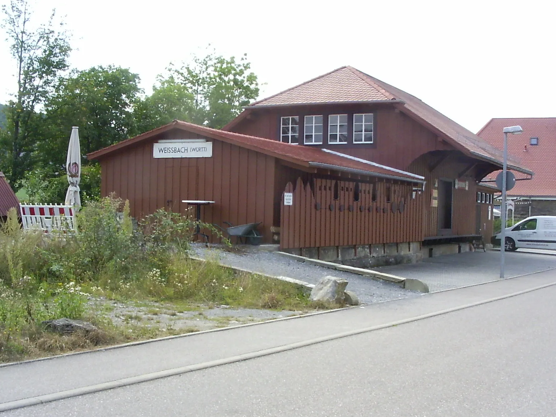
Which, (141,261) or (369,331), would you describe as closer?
(369,331)

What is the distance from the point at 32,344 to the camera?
7.18 metres

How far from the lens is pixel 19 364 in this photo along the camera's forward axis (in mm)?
6639

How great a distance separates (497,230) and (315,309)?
30.5 metres

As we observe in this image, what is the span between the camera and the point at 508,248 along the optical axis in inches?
1369

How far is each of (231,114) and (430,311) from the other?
1922 inches

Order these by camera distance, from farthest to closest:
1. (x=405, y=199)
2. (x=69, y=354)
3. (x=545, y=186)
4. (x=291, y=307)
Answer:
(x=545, y=186), (x=405, y=199), (x=291, y=307), (x=69, y=354)

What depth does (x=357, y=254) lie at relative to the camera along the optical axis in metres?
19.9

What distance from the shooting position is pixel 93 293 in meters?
10.8

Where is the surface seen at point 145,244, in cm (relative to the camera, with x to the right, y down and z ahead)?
(-259, 71, 1299)

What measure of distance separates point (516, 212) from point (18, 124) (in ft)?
112

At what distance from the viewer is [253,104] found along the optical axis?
88.9 feet

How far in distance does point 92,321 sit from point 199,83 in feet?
187

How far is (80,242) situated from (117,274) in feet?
4.85

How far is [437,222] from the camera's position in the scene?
2814 cm

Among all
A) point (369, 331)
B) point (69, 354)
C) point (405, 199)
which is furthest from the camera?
point (405, 199)

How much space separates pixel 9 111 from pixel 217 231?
17589 mm

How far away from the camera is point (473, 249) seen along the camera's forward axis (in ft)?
109

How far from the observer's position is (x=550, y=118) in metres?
54.1

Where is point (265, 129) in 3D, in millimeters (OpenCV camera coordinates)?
(-534, -3279, 27414)

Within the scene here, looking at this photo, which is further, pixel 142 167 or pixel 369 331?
pixel 142 167

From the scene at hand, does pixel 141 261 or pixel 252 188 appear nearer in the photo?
pixel 141 261

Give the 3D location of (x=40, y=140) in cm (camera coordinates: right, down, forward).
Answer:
(-1096, -316, 3056)
